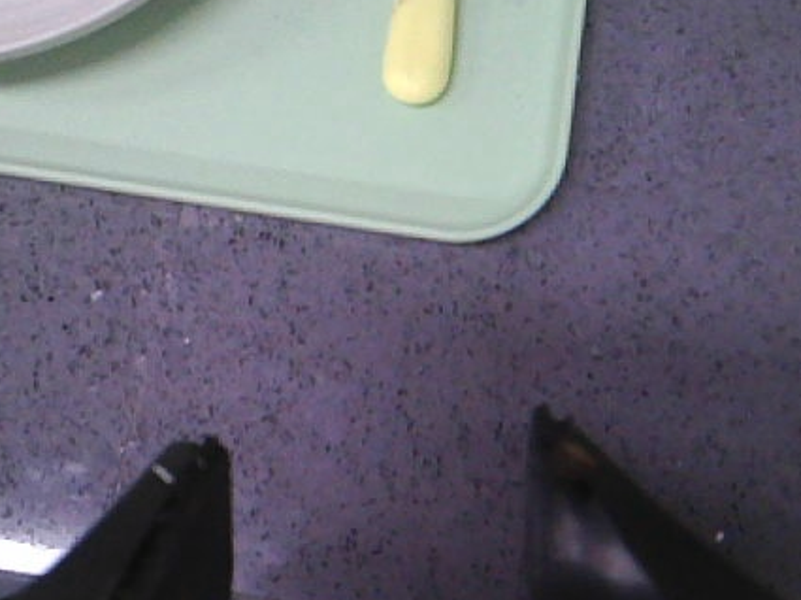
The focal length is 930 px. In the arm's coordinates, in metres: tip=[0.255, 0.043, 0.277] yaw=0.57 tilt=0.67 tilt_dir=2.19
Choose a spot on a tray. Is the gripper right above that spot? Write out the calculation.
Tray: at (238, 97)
Spot straight below the gripper: (399, 529)
Offset right in the image ≈ -0.049 m
Offset up in the image ≈ 0.140 m
Image right, in the arm's axes = (cos(yaw), sin(yaw)) = (cos(0.57), sin(0.57)) = (0.842, 0.540)
Image up, in the arm's axes = (-sin(yaw), cos(yaw)) = (-0.540, 0.842)
Move = offset right * image right + offset up * image up = -0.049 * (0.842, 0.540) + 0.140 * (-0.540, 0.842) = (-0.117, 0.091) m
New position = tip + move = (0.255, 0.043) + (-0.117, 0.091) = (0.138, 0.134) m
Distance to move = sqrt((-0.117)^2 + 0.091^2) = 0.148 m
Lined up (within 0.02 m)? 0.148 >= 0.02, so no
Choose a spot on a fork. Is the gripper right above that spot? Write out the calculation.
Fork: at (419, 59)
Spot straight below the gripper: (399, 529)
Offset right in the image ≈ 0.012 m
Offset up in the image ≈ 0.148 m
Image right, in the arm's axes = (cos(yaw), sin(yaw)) = (cos(0.57), sin(0.57)) = (0.842, 0.540)
Image up, in the arm's axes = (-sin(yaw), cos(yaw)) = (-0.540, 0.842)
Move = offset right * image right + offset up * image up = 0.012 * (0.842, 0.540) + 0.148 * (-0.540, 0.842) = (-0.070, 0.131) m
New position = tip + move = (0.255, 0.043) + (-0.070, 0.131) = (0.185, 0.174) m
Distance to move = sqrt((-0.070)^2 + 0.131^2) = 0.149 m
Lined up (within 0.02 m)? 0.149 >= 0.02, so no
